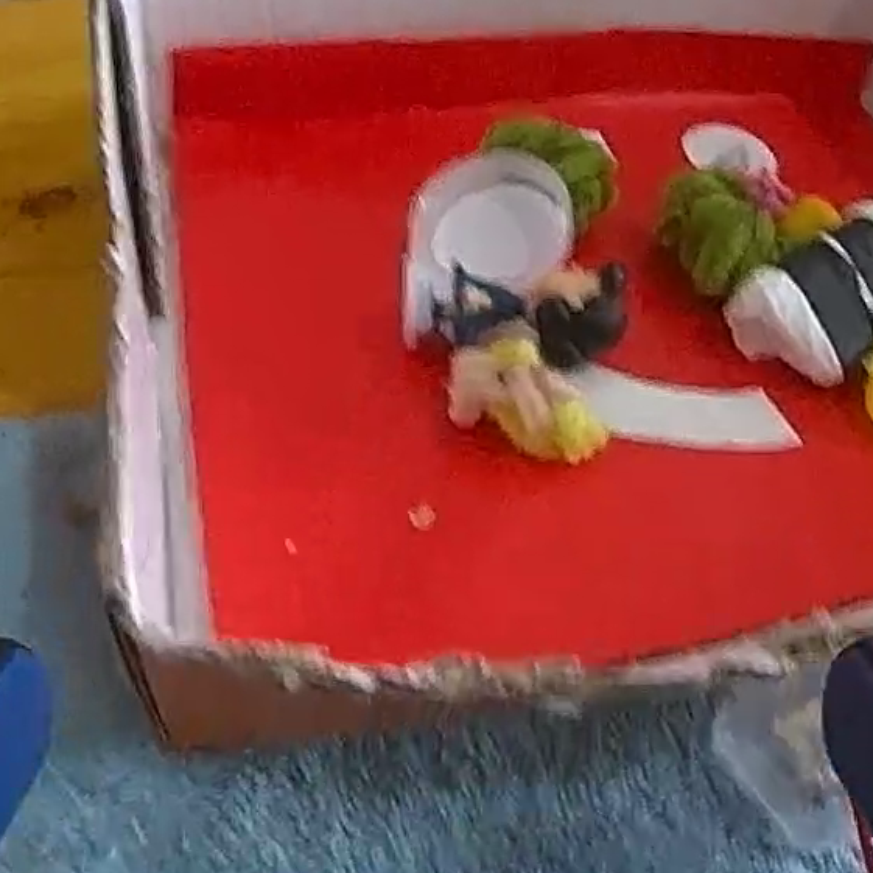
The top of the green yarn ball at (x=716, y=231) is 0.9 in above the table.
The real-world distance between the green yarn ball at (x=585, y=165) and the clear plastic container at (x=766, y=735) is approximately 6.0 in.
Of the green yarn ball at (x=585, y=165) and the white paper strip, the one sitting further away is the green yarn ball.
